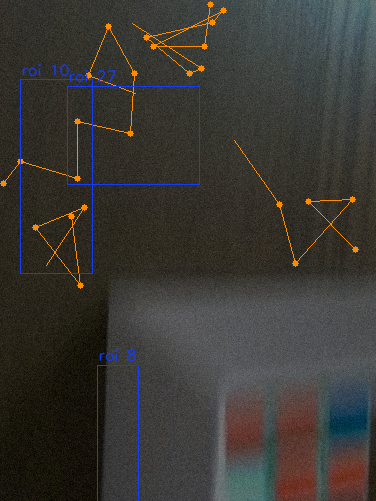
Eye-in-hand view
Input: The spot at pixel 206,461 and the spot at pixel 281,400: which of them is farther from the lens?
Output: the spot at pixel 281,400
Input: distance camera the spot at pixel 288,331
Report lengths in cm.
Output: 17.4 centimetres
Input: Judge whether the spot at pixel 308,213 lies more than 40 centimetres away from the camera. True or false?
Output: false
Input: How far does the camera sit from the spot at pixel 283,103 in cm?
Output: 23.6 centimetres
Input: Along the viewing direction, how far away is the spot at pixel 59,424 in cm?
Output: 22.2 centimetres
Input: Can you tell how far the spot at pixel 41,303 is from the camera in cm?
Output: 21.4 centimetres
